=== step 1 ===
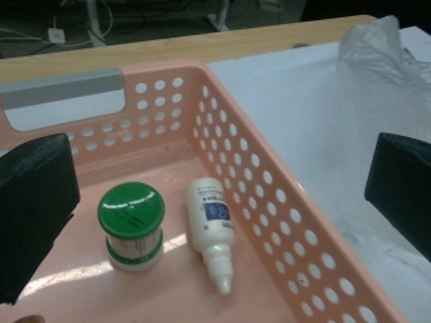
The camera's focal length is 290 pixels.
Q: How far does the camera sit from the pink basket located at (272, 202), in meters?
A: 0.191
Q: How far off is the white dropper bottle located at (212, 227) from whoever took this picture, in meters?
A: 0.201
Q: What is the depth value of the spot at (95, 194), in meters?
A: 0.235
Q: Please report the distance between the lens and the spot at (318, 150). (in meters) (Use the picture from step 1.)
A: 0.310
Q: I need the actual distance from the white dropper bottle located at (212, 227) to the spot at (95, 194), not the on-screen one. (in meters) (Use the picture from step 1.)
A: 0.102
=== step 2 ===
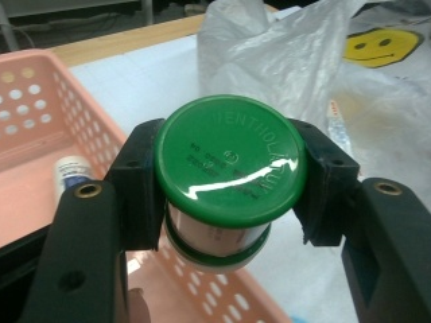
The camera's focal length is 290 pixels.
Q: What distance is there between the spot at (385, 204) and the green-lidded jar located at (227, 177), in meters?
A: 0.033
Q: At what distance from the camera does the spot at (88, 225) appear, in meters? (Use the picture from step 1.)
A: 0.218
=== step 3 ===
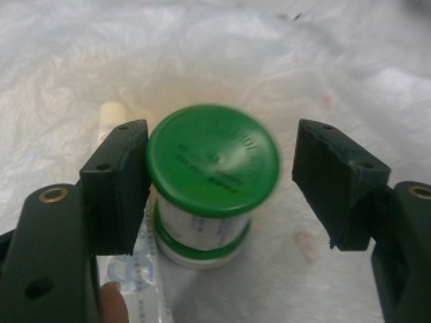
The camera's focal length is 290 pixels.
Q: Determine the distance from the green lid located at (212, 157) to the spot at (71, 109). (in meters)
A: 0.102
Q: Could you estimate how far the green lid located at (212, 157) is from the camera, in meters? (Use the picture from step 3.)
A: 0.084
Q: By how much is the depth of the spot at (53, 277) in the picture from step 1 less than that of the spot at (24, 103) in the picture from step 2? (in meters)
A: 0.057
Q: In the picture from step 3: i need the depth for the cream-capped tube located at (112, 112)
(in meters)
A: 0.136
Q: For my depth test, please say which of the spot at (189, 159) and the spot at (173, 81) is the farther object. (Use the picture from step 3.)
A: spot at (173, 81)
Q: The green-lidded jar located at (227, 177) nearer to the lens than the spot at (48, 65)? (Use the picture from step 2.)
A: yes
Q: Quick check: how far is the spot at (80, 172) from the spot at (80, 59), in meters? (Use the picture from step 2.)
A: 0.257
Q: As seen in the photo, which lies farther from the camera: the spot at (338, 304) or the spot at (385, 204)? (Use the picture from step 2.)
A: spot at (338, 304)
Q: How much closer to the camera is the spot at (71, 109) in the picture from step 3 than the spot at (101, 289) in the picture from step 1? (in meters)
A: 0.043
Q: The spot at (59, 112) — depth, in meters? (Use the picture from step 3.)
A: 0.147
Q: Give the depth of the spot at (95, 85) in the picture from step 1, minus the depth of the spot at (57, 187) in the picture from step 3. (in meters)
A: 0.131
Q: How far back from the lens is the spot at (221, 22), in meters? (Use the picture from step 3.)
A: 0.214
